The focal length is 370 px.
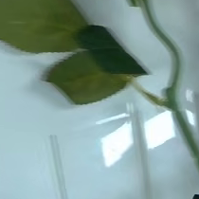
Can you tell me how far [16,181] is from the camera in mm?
244

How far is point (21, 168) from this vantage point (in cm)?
24.3

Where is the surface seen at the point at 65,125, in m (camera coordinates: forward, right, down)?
(0.244, -0.022, 0.016)

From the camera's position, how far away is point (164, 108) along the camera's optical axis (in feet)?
0.882

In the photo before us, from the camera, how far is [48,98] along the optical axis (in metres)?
0.234

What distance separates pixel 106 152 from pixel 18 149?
2.36 inches

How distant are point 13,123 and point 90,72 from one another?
0.058m

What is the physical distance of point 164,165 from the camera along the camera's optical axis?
0.283 meters

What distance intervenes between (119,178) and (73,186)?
3.3 cm

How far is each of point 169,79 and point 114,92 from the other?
51 millimetres

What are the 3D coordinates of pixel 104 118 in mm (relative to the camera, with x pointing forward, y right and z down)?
(254, 3, 11)

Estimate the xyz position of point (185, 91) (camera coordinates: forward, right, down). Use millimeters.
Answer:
(271, 58, -7)

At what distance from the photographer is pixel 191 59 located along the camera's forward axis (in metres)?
0.264

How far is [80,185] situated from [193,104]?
95mm

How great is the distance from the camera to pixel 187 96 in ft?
0.894

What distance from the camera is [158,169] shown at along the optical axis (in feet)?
0.927

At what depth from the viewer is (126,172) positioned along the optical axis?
274 millimetres
